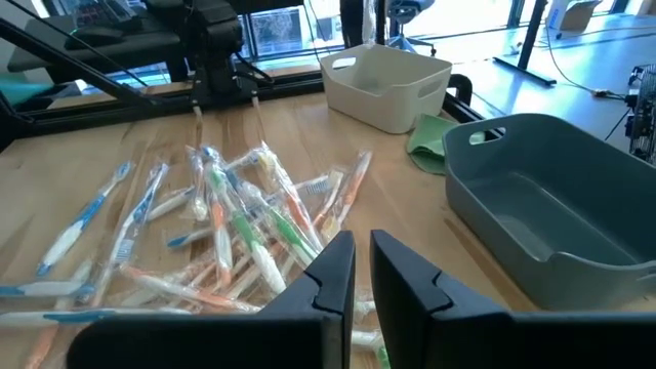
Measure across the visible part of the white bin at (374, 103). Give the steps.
Physical size ≈ 20.1 cm
Edges: (322, 74), (441, 102)
Size in pixels = √((441 − 322)² + (102 − 74)²) = 122 px
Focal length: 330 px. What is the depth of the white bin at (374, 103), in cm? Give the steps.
Depth = focal length × physical size ÷ size in pixels = 330 × 20.1 ÷ 122 = 54.4 cm
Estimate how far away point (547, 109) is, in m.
2.380
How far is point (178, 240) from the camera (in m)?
0.346
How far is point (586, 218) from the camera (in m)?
0.341
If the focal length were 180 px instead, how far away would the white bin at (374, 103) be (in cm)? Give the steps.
Depth = focal length × physical size ÷ size in pixels = 180 × 20.1 ÷ 122 = 29.7 cm
